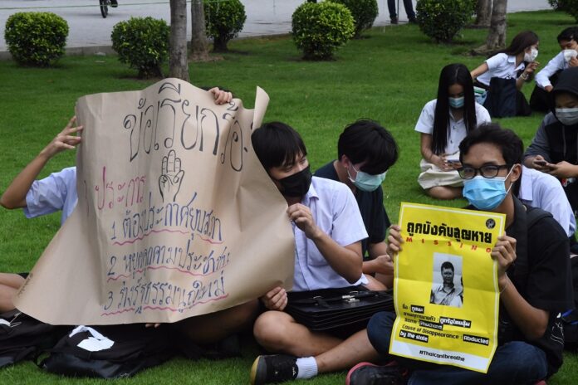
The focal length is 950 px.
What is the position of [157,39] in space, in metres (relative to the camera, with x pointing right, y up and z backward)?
(-1.91, 2.23, -13.80)

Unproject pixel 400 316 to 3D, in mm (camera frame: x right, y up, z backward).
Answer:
(467, -519, -3971)

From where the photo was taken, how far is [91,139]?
470 cm

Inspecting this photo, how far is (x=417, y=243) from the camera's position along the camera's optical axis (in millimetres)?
3879

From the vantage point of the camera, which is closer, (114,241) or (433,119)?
(114,241)

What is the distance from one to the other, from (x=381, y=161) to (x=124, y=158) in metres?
1.30

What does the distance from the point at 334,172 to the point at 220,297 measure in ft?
3.99

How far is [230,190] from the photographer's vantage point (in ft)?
14.8

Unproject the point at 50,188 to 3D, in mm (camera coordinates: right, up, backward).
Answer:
(-1231, 19, -4898)

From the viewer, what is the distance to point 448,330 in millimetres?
3838

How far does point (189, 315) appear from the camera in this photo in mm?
4195

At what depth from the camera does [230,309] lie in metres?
4.50

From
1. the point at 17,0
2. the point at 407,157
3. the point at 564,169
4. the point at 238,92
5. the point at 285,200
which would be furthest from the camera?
the point at 17,0

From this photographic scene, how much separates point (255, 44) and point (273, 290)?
15067 millimetres

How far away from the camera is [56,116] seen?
1132 centimetres

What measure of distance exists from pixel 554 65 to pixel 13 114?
642cm

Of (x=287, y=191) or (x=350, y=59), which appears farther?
(x=350, y=59)

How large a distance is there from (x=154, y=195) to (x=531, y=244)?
171 centimetres

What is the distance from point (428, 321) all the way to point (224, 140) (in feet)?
4.38

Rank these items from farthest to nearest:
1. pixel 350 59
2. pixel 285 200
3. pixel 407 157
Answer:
pixel 350 59, pixel 407 157, pixel 285 200

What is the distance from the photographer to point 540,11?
79.7ft

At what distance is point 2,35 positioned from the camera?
18.5 metres

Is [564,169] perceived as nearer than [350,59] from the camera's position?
Yes
